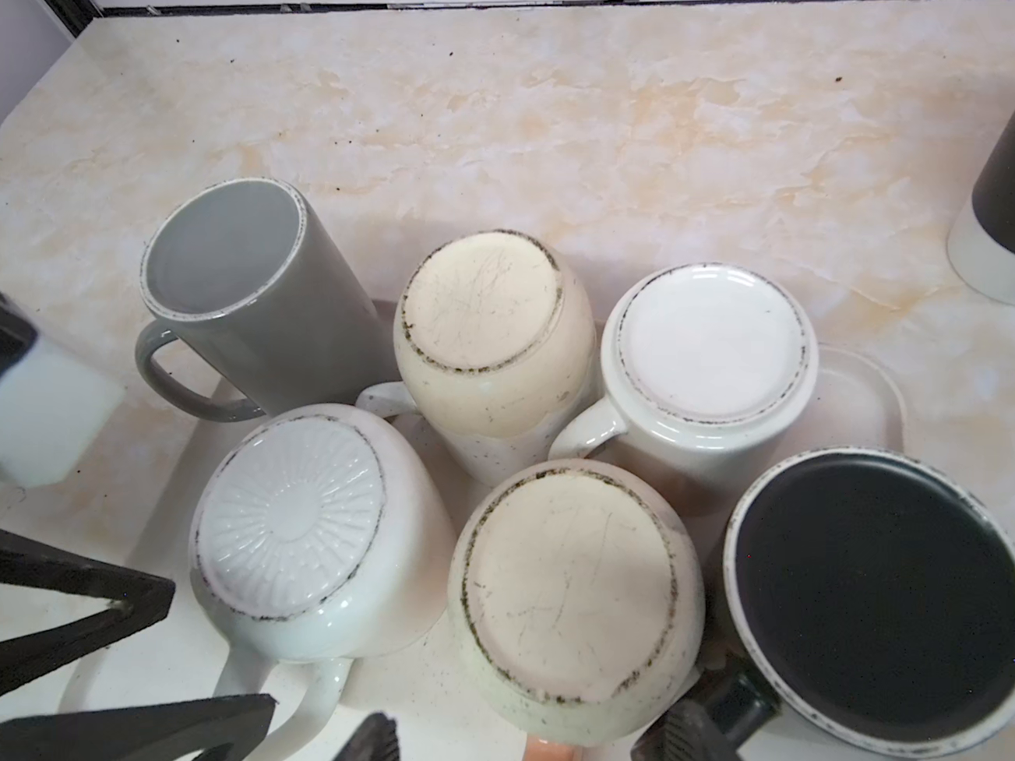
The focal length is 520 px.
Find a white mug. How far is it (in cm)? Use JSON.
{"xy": [710, 349], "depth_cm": 20.2}
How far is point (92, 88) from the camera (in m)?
0.521
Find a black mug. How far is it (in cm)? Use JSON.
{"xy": [879, 590], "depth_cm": 14.5}
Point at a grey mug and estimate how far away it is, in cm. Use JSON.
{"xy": [256, 275], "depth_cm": 21.2}
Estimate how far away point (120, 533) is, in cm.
30.7
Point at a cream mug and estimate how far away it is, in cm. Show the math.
Pixel: (491, 316)
Endpoints: (429, 255), (563, 427)
Size in pixels = √((563 − 429)² + (427 − 255)²) = 218 px
Real size ≈ 8.8 cm
Distance = focal length × real size ÷ size in pixels = 520 × 8.8 ÷ 218 = 21.0 cm
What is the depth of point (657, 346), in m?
0.205
